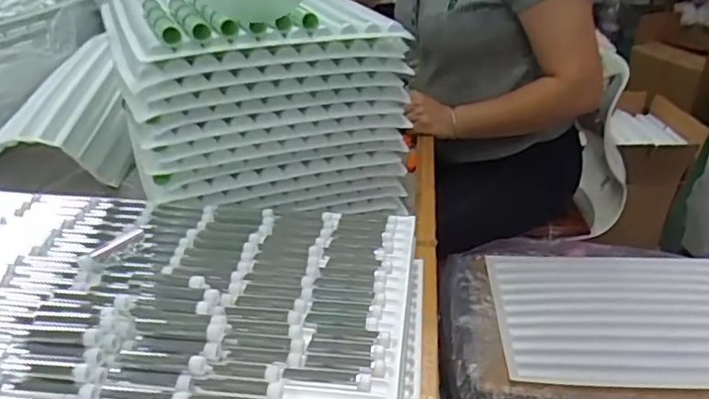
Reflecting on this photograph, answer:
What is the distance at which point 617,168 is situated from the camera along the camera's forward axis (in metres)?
1.229

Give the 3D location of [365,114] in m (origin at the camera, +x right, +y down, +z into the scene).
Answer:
(0.015, -0.102, 0.745)

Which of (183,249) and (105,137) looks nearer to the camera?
(183,249)

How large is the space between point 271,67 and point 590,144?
999mm

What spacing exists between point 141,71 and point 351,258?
0.288 meters

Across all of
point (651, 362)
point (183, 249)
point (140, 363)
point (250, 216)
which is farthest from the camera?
point (651, 362)

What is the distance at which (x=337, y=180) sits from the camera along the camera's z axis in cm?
77.9

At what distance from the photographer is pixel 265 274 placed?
1.829 feet

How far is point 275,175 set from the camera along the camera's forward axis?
738 mm

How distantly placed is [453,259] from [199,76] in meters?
0.620

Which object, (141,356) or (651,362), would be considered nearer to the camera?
(141,356)

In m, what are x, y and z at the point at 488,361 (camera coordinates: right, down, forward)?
(0.202, 0.244, 0.876)

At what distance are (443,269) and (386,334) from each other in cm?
61.7

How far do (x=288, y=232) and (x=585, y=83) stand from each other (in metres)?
0.651

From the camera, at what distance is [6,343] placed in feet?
1.500

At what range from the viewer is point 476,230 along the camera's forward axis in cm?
123.4

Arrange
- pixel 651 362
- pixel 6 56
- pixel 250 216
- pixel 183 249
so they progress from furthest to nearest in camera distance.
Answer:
pixel 6 56 > pixel 651 362 > pixel 250 216 > pixel 183 249

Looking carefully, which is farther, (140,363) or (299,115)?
(299,115)

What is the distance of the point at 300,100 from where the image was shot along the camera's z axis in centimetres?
70.8

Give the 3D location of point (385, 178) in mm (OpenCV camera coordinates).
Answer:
(41, -27, 802)

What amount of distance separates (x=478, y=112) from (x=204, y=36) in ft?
1.843

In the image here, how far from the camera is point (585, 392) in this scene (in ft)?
2.700

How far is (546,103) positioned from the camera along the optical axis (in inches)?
40.25
